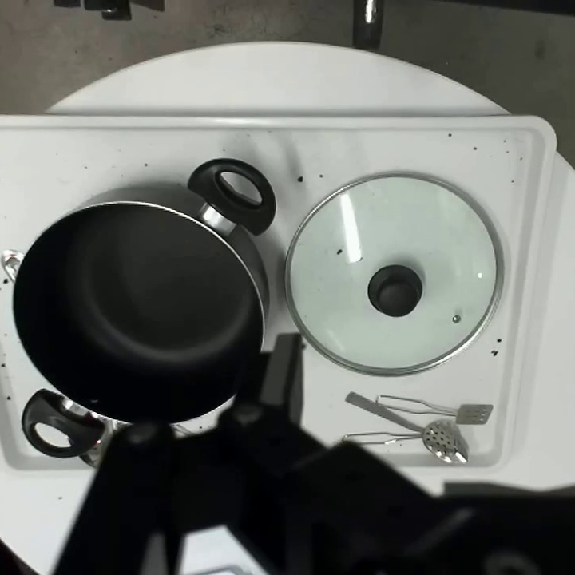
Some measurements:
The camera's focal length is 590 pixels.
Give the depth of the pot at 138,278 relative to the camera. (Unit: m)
Approximately 0.681 metres
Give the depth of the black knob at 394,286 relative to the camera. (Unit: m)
Approximately 0.636 metres
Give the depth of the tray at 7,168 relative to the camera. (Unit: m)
Approximately 0.623 metres
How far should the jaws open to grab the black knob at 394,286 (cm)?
Approximately 6.1 centimetres
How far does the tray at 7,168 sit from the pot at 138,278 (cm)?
Approximately 17.5 centimetres
